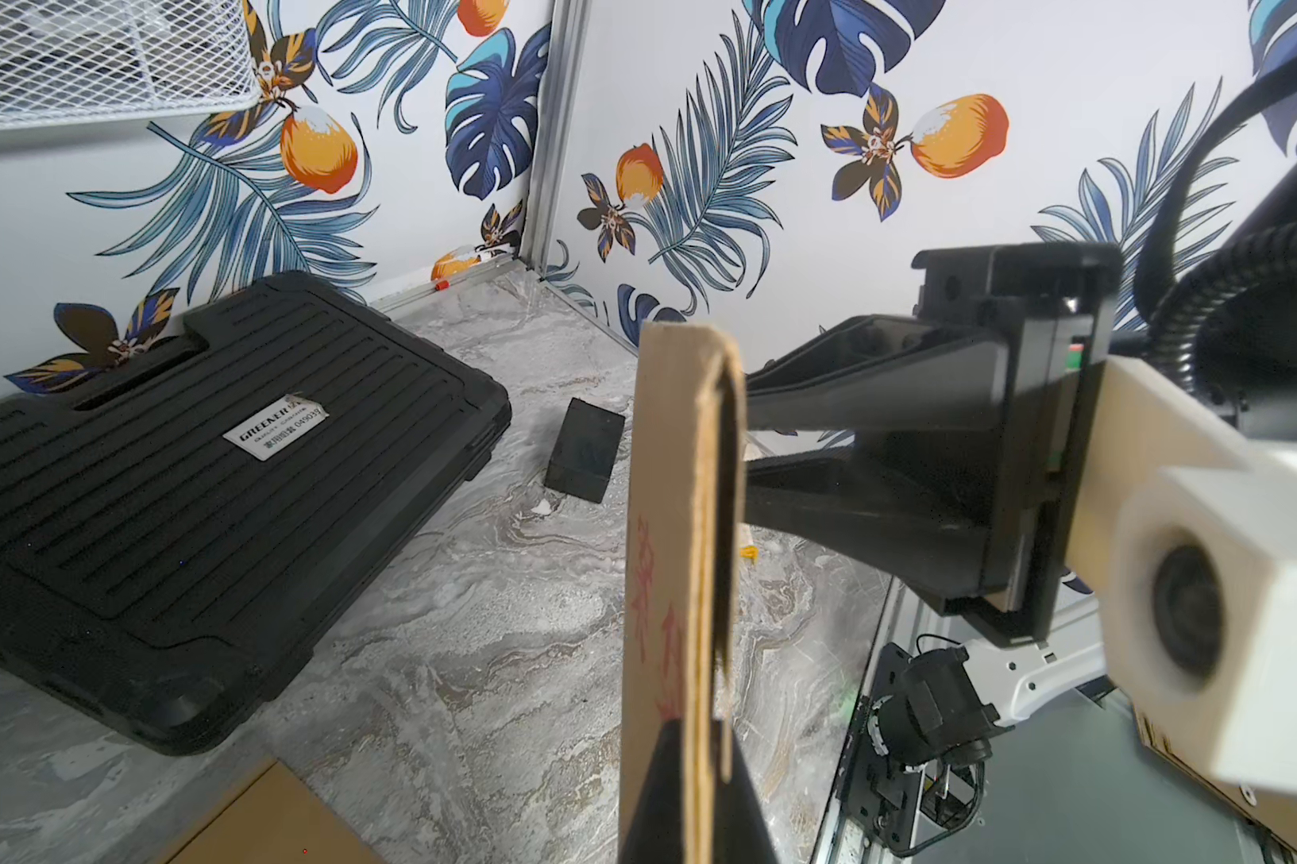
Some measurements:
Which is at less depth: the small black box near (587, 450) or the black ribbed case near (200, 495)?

Should be the black ribbed case.

